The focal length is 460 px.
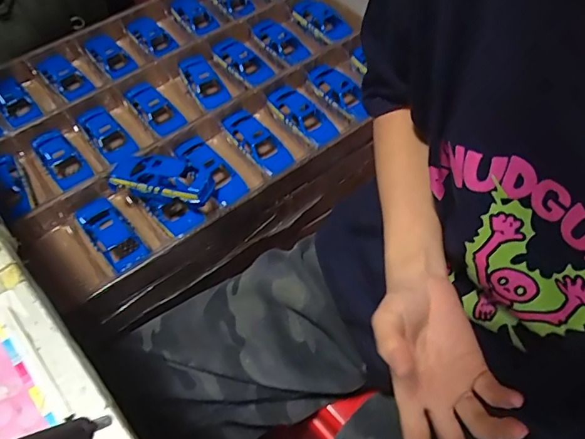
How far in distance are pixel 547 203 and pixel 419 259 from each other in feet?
0.331

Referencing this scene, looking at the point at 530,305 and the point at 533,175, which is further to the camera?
the point at 530,305

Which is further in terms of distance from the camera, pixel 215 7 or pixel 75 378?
pixel 215 7

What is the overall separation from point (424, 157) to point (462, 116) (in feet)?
0.374

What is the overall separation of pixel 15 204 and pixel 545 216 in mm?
605

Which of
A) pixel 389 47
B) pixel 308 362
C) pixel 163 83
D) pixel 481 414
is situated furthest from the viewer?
pixel 163 83

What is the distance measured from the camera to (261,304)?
0.528 metres

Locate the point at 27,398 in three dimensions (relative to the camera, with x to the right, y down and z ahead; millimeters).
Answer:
(-159, 107, 276)

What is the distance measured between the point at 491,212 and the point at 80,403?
287 millimetres

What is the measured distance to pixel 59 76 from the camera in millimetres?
729

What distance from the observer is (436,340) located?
318 millimetres

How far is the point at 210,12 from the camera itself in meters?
0.827

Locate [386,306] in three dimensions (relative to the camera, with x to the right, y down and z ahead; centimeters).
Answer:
(6.2, 5.7, 30.1)

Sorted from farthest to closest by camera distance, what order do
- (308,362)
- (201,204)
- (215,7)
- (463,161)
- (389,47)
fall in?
1. (215,7)
2. (201,204)
3. (308,362)
4. (389,47)
5. (463,161)

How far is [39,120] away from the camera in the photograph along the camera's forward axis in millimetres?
657

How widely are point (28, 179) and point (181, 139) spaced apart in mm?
217

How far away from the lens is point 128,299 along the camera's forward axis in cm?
56.1

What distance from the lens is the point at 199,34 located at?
2.685 feet

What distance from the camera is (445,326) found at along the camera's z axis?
1.051ft

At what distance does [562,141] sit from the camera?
0.250 m

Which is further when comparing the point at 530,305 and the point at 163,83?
the point at 163,83

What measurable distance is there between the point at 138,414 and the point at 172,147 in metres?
0.357

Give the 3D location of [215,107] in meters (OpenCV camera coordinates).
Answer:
(-0.111, -0.162, 0.665)
